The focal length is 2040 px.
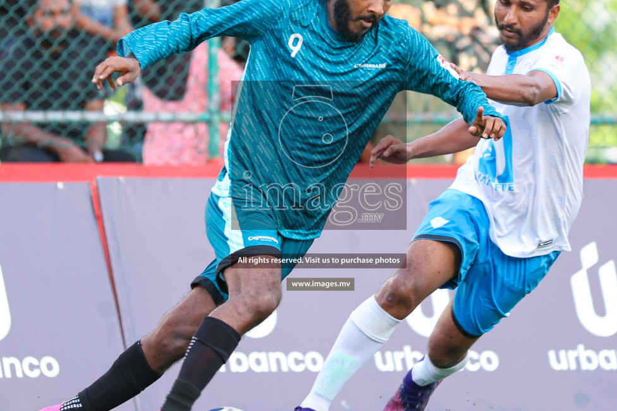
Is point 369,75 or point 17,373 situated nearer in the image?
point 369,75

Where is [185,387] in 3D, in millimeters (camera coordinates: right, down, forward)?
(-442, 656, 7384)

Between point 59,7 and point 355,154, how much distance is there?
16.2 feet

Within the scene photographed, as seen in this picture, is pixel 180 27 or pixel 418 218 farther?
pixel 418 218

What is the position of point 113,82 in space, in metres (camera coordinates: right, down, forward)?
(-0.73, -0.46, 7.59)

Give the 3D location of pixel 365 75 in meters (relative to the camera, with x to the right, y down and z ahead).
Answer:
(0.23, -0.53, 8.34)

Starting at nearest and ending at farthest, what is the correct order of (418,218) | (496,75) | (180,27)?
(180,27)
(496,75)
(418,218)

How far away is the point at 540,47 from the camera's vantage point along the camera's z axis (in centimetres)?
913

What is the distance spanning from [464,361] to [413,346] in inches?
75.3

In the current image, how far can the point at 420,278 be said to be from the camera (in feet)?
29.0

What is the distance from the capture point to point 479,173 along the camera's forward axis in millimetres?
9573

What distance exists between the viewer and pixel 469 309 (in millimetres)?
9384

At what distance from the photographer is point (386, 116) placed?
13.2m

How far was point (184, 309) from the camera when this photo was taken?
26.6 feet

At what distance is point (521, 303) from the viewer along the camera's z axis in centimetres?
1182

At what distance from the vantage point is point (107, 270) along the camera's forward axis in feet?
37.0

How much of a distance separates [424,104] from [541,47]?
4649mm

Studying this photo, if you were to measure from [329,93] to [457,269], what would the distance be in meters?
1.24

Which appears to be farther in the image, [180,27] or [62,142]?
[62,142]

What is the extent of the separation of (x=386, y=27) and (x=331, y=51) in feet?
1.09

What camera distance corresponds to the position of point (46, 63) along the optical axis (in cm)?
1281

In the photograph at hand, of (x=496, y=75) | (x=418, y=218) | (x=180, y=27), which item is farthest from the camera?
(x=418, y=218)

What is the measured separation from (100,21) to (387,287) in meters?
4.91
